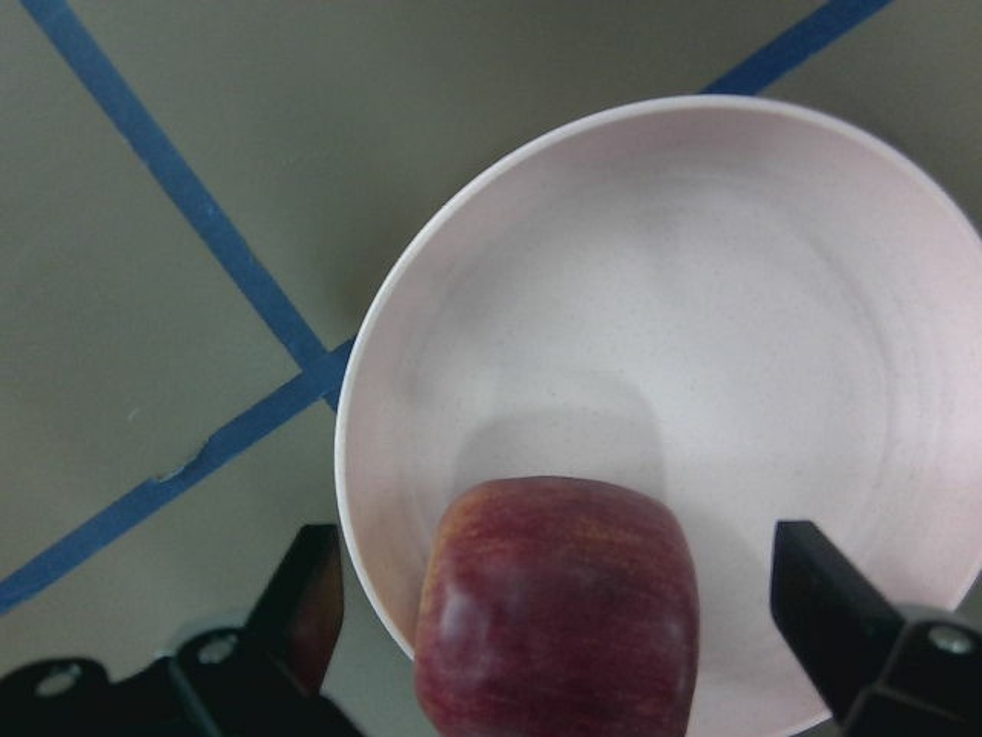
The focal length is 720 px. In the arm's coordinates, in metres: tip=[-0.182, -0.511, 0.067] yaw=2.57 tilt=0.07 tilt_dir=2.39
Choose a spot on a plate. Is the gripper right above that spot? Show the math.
Plate: pixel (737, 307)
Going straight down, the gripper lands at: (547, 509)
Offset right in the image ≈ 0.063 m
Offset up in the image ≈ 0.041 m
Image right, in the arm's axes = (cos(yaw), sin(yaw)) = (cos(2.57), sin(2.57)) = (-0.841, 0.541)
Image up, in the arm's axes = (-sin(yaw), cos(yaw)) = (-0.541, -0.841)
Move = offset right × image right + offset up × image up = 0.063 × (-0.841, 0.541) + 0.041 × (-0.541, -0.841) = (-0.075, 0.000) m
New position = tip + move = (-0.182, -0.511) + (-0.075, 0.000) = (-0.257, -0.511) m
Distance to move = √((-0.075)² + 0.000²) = 0.075 m
Lined up (within 0.02 m)? 0.075 ≥ 0.02, so no
